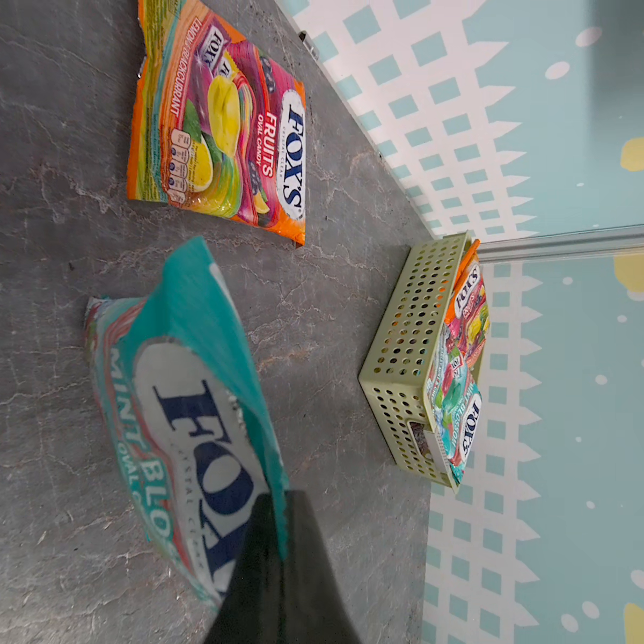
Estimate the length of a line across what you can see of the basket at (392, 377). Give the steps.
Actual size ≈ 31.2 cm
Opposite edges: (401, 467), (422, 244)
Apparent size = √((422 − 401)² + (467 − 244)²) = 224 px
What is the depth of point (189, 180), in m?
0.228
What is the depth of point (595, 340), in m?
0.629
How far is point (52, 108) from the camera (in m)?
0.183
